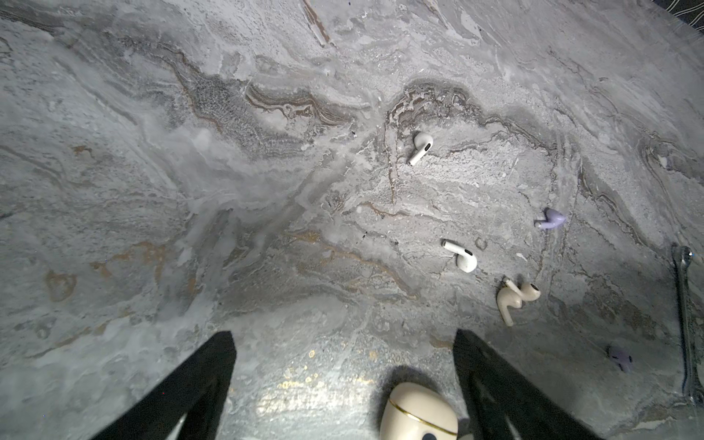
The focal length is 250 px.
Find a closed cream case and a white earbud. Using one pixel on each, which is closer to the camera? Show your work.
Closed cream case: pixel (419, 413), depth ≈ 16.3 cm
White earbud: pixel (419, 149), depth ≈ 22.3 cm
Comparison: 16.3 < 22.3
Closer: closed cream case
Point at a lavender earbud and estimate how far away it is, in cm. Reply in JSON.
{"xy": [550, 220], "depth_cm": 26.3}
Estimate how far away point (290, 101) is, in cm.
19.8
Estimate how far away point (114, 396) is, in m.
0.136
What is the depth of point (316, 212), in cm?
18.9
